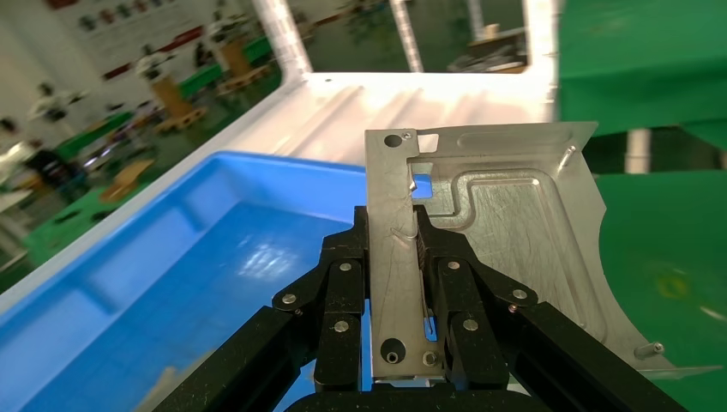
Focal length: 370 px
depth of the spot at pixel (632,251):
596 mm
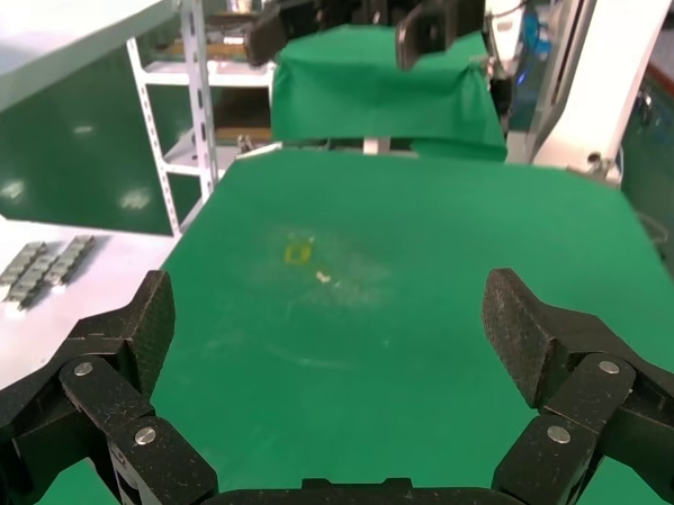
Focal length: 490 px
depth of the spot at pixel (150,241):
808 mm
